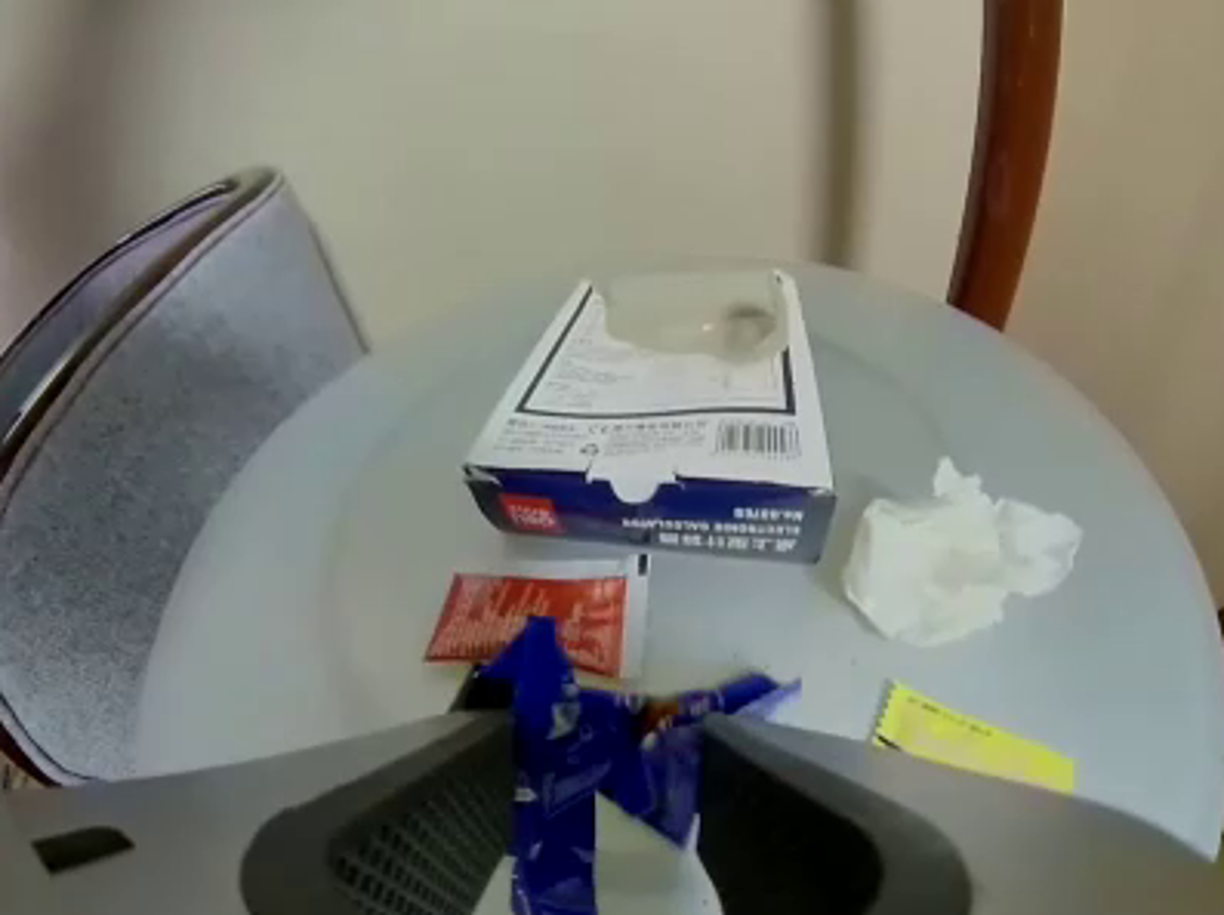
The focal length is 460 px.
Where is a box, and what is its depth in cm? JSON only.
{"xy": [621, 445], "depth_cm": 15.5}
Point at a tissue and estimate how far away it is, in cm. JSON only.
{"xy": [935, 568], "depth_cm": 13.1}
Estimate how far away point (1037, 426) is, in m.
0.182
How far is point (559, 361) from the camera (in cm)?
20.0
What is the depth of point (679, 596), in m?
0.155
